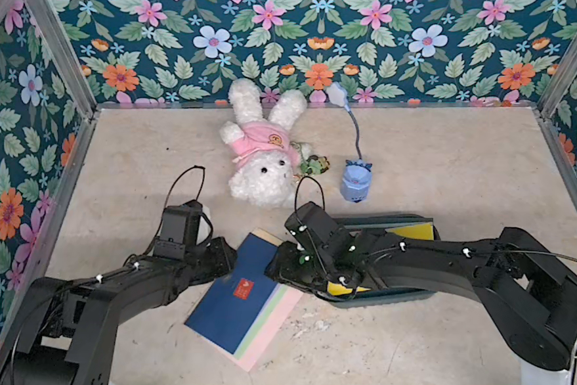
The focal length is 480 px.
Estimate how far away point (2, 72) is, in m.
0.933
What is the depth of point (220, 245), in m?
0.849
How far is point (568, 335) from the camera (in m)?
0.492
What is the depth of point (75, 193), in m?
1.069
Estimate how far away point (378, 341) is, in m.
0.863
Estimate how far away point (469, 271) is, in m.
0.531
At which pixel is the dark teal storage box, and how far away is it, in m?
(380, 226), 0.923 m
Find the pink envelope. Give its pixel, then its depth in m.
(290, 297), 0.910 m
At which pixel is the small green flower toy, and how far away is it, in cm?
(318, 165), 108.5 cm
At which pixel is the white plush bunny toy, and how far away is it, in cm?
(265, 158), 99.0 cm
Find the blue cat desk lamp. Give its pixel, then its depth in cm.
(356, 177), 98.6 cm
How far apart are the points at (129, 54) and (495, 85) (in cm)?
90.7
